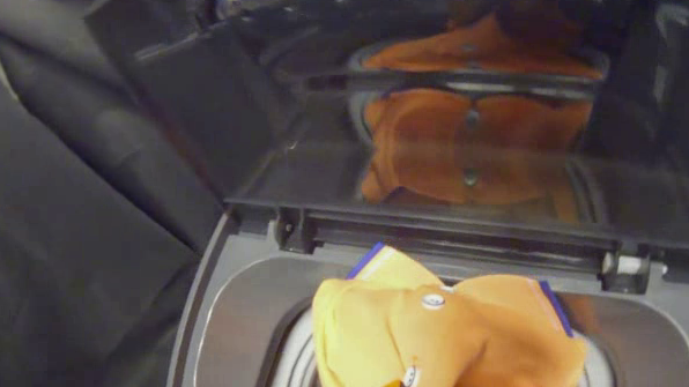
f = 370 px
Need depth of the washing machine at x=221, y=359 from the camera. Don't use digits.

Twenty-four centimetres.

